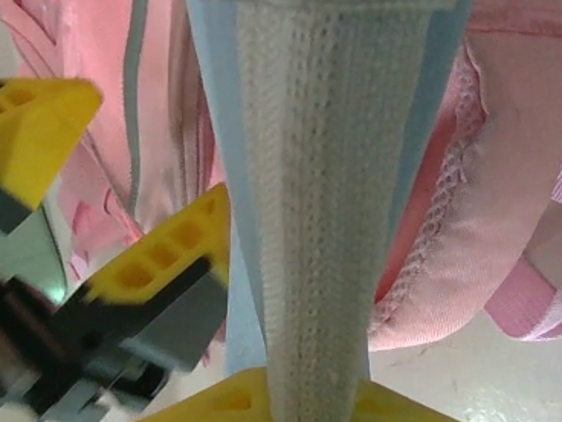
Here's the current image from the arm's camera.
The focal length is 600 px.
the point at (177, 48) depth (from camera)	22.6 cm.
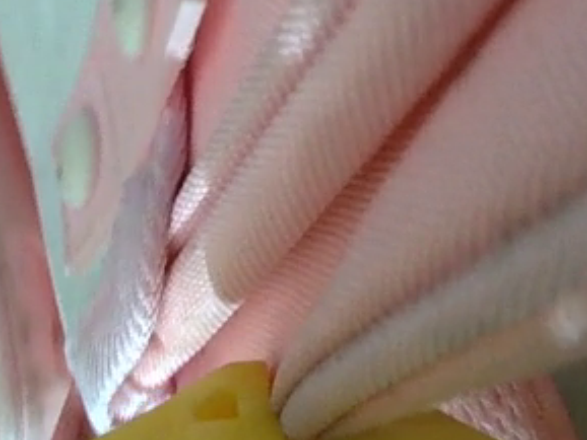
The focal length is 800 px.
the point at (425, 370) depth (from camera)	7.3 cm.
